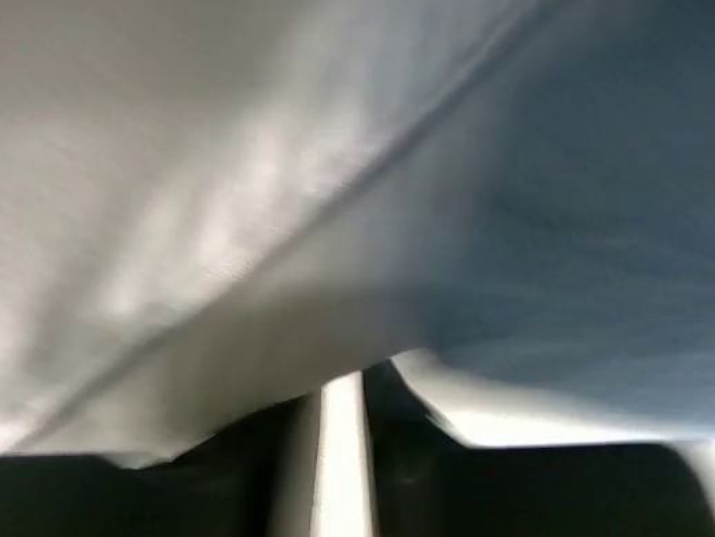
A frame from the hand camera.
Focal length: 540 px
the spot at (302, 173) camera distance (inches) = 3
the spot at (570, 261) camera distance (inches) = 4
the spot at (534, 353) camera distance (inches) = 4
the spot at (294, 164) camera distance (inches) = 3
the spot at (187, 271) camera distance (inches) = 4
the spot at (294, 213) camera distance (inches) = 3
